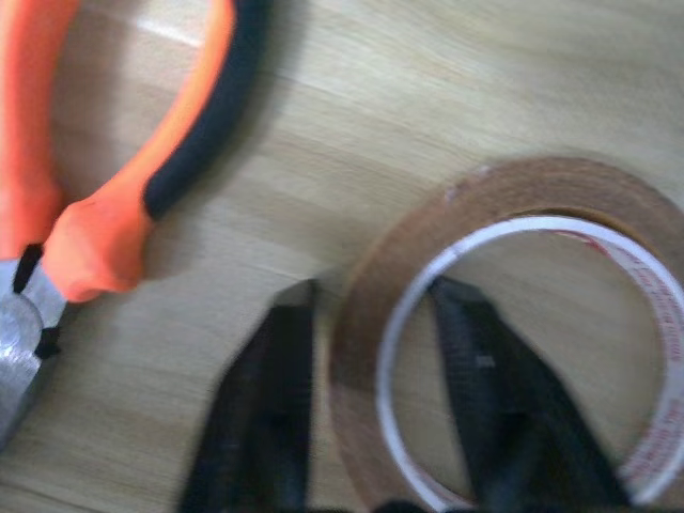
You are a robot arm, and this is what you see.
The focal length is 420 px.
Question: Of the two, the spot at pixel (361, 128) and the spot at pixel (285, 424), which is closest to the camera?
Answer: the spot at pixel (285, 424)

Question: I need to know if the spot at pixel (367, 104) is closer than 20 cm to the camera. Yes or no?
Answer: yes

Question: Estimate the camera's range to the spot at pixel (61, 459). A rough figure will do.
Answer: approximately 11 cm

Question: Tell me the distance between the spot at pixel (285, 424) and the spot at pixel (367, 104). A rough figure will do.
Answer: approximately 8 cm

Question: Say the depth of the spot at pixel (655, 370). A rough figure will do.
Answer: approximately 12 cm

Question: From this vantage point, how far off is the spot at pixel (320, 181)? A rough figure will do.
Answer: approximately 11 cm

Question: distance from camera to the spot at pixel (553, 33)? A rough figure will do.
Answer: approximately 11 cm

